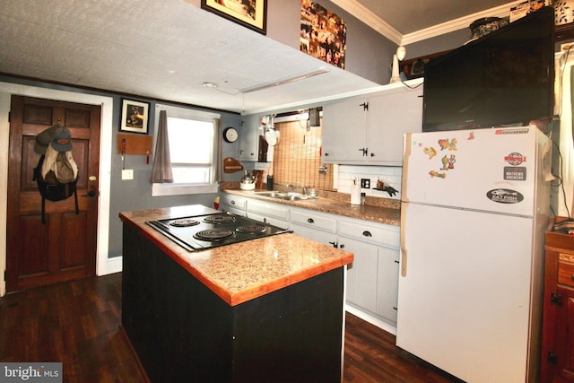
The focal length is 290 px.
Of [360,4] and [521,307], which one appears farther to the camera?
[360,4]

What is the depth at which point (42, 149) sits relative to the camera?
2.88 meters

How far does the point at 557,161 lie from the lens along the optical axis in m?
1.92

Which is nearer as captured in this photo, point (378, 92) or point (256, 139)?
point (378, 92)

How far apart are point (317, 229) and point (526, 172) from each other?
174 centimetres

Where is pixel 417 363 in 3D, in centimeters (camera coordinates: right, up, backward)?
(91, -120, -198)

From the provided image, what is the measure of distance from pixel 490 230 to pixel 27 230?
158 inches

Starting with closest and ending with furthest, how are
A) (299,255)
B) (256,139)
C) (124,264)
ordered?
(299,255) < (124,264) < (256,139)

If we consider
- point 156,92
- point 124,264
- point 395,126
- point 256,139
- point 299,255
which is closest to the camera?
point 299,255

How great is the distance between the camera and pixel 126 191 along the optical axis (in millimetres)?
3457

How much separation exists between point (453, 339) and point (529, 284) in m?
0.57

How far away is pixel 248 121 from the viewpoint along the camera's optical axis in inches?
173

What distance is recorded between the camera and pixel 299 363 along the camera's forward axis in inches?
47.1

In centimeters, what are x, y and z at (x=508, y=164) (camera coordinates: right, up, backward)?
(119, 14, -154)

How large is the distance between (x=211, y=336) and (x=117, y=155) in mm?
2994

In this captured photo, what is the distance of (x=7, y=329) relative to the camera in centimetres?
221

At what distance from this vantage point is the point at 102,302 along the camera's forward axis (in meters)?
2.71

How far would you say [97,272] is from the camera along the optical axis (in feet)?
10.9

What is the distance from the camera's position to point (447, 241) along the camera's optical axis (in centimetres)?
178

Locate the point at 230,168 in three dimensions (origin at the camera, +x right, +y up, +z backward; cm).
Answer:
(-89, 36, -445)

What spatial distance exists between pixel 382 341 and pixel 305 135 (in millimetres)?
2556

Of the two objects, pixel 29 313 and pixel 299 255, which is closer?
pixel 299 255

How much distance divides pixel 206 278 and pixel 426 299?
155cm
